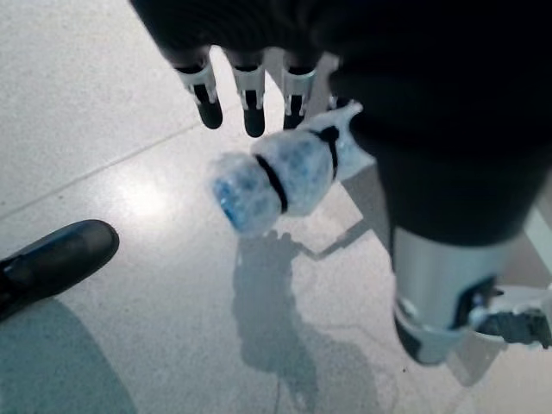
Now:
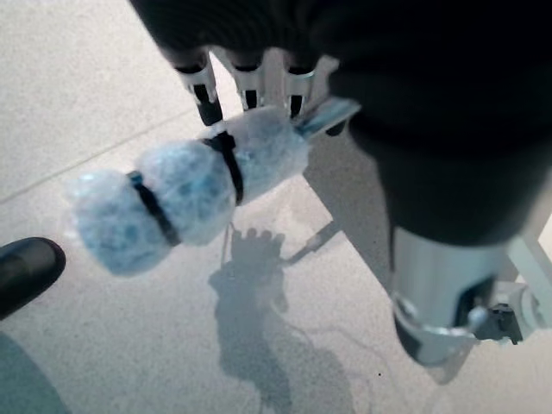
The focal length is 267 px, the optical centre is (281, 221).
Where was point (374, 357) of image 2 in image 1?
[399, 353]
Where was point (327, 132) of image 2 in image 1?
moved
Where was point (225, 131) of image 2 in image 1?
moved
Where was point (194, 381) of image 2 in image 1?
[228, 360]
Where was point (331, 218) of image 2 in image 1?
[361, 217]
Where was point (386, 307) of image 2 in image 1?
hidden
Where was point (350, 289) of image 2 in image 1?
[378, 286]
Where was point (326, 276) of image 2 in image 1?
[355, 271]
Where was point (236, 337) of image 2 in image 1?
[268, 323]
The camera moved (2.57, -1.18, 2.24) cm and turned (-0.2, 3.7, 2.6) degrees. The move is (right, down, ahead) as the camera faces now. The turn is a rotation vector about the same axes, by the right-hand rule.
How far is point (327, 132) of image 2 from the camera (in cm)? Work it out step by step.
In image 1: it moved, so can't triangulate
Estimated depth: about 15.4 cm
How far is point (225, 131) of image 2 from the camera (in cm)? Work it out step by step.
In image 1: it moved, so can't triangulate
Estimated depth: about 9.7 cm
